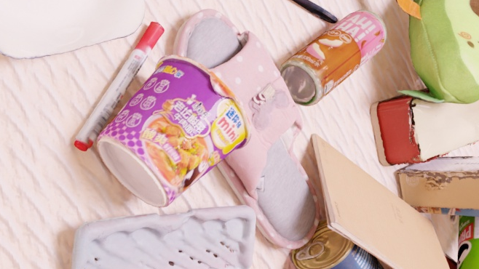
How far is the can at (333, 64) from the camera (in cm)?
75.8
